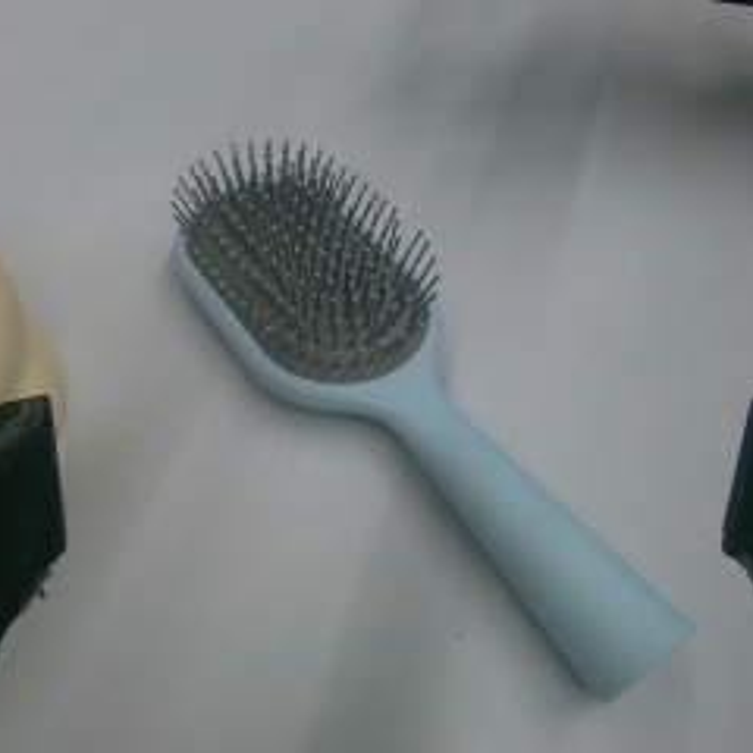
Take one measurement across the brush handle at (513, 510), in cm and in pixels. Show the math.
True span ≈ 9.8 cm
Edges: (411, 391), (648, 667)
Span in the image = √((648 - 411)² + (667 - 391)²) = 364 px
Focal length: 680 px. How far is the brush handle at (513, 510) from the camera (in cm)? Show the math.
Distance from the camera = focal length × true span / span in the image = 680 × 9.8 / 364 = 18.3 cm
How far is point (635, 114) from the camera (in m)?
0.333
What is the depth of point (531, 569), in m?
0.182
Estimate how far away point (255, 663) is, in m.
0.188
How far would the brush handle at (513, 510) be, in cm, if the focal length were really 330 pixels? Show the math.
Distance from the camera = focal length × true span / span in the image = 330 × 9.8 / 364 = 8.9 cm
